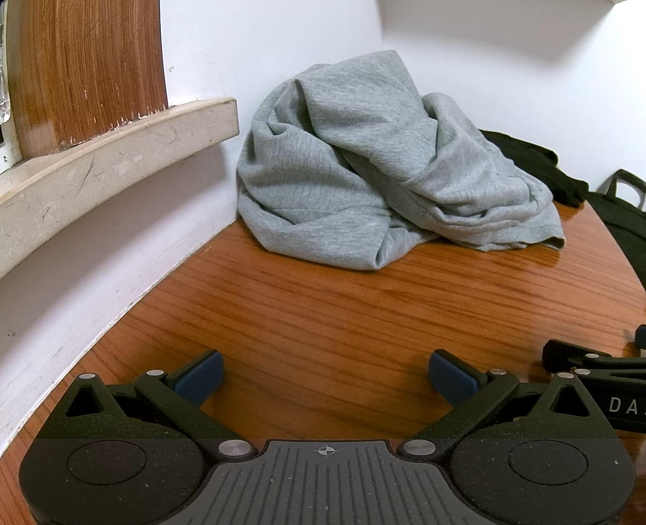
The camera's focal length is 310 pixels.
camera-nearest of the point at 213,188 and the point at 434,443 - The point at 434,443
distance from the point at 550,303 to the point at 481,334 - 7.2 cm
the point at 481,334 depth (from camera) - 16.1 cm
depth at the point at 117,337 - 16.4 cm
camera depth of the point at 550,303 - 17.8 cm
depth at the point at 543,126 - 51.3 cm
the point at 331,169 distance from viewpoint - 22.7 cm
the point at 543,126–the point at 213,188 distance - 66.7 cm
